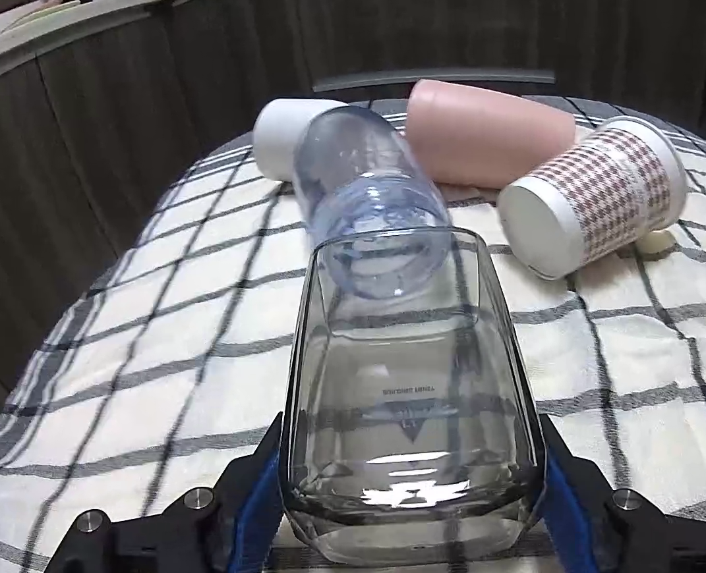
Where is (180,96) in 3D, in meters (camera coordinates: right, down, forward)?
(-0.505, -0.542, 0.997)

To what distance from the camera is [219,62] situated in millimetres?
931

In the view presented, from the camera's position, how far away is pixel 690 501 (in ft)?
0.287

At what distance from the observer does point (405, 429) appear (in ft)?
0.286

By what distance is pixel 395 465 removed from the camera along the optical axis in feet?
0.268

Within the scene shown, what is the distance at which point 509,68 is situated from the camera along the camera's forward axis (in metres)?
0.814

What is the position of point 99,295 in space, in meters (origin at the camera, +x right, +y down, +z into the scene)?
(-0.188, 0.003, 0.258)

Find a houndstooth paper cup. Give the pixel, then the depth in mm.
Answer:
[594, 198], 157 mm

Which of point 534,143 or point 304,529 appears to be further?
point 534,143

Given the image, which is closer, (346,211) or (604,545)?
(604,545)

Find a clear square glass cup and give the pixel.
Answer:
[409, 396]

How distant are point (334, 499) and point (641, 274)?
0.193m

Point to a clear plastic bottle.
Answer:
(364, 186)

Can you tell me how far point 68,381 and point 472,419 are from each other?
0.748ft

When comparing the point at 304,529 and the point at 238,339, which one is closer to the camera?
the point at 304,529

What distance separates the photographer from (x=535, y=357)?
0.501 feet

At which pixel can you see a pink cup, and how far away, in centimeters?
(482, 132), 22.7 centimeters

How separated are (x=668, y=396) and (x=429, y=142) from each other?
0.195 m

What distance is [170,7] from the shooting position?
0.821 m

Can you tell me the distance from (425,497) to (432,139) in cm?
21.4

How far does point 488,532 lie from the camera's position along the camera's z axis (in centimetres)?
8.2
